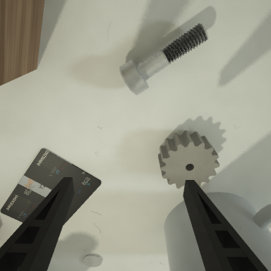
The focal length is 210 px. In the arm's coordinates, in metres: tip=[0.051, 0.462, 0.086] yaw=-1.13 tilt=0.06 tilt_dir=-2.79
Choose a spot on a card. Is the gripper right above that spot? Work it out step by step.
Card: pixel (44, 182)
Spot straight below the gripper: (130, 132)
Offset right in the picture ≈ -0.070 m
Offset up in the picture ≈ -0.048 m
Picture right, in the arm's axes = (cos(yaw), sin(yaw)) = (cos(-1.13), sin(-1.13)) = (0.427, -0.904)
Picture up, in the arm's axes = (-sin(yaw), cos(yaw)) = (0.904, 0.427)
Move = offset right · picture right + offset up · picture up = -0.070 · (0.427, -0.904) + (-0.048) · (0.904, 0.427) = (-0.073, 0.043) m
New position = tip + move = (0.051, 0.462) + (-0.073, 0.043) = (-0.022, 0.505) m
Length of the move = √((-0.073)² + 0.043²) = 0.085 m
Lined up (within 0.02 m)? 0.085 ≥ 0.02, so no
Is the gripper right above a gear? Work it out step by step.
Gear: pixel (186, 155)
Spot straight below the gripper: (130, 132)
Offset right in the picture ≈ 0.037 m
Offset up in the picture ≈ -0.008 m
Picture right, in the arm's axes = (cos(yaw), sin(yaw)) = (cos(-1.13), sin(-1.13)) = (0.427, -0.904)
Picture up, in the arm's axes = (-sin(yaw), cos(yaw)) = (0.904, 0.427)
Move = offset right · picture right + offset up · picture up = 0.037 · (0.427, -0.904) + (-0.008) · (0.904, 0.427) = (0.009, -0.037) m
New position = tip + move = (0.051, 0.462) + (0.009, -0.037) = (0.060, 0.425) m
Length of the move = √(0.009² + (-0.037)²) = 0.038 m
Lined up (within 0.02 m)? 0.038 ≥ 0.02, so no
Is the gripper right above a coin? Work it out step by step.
Coin: pixel (92, 260)
Spot straight below the gripper: (130, 132)
Offset right in the picture ≈ -0.037 m
Offset up in the picture ≈ -0.151 m
Picture right, in the arm's axes = (cos(yaw), sin(yaw)) = (cos(-1.13), sin(-1.13)) = (0.427, -0.904)
Picture up, in the arm's axes = (-sin(yaw), cos(yaw)) = (0.904, 0.427)
Move = offset right · picture right + offset up · picture up = -0.037 · (0.427, -0.904) + (-0.151) · (0.904, 0.427) = (-0.152, -0.031) m
New position = tip + move = (0.051, 0.462) + (-0.152, -0.031) = (-0.101, 0.431) m
Length of the move = √((-0.152)² + (-0.031)²) = 0.155 m
Lined up (within 0.02 m)? 0.155 ≥ 0.02, so no
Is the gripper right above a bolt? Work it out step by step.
Bolt: pixel (161, 59)
Spot straight below the gripper: (130, 132)
Offset right in the picture ≈ 0.015 m
Offset up in the picture ≈ 0.051 m
Picture right, in the arm's axes = (cos(yaw), sin(yaw)) = (cos(-1.13), sin(-1.13)) = (0.427, -0.904)
Picture up, in the arm's axes = (-sin(yaw), cos(yaw)) = (0.904, 0.427)
Move = offset right · picture right + offset up · picture up = 0.015 · (0.427, -0.904) + 0.051 · (0.904, 0.427) = (0.053, 0.008) m
New position = tip + move = (0.051, 0.462) + (0.053, 0.008) = (0.104, 0.470) m
Length of the move = √(0.053² + 0.008²) = 0.054 m
Lined up (within 0.02 m)? 0.054 ≥ 0.02, so no
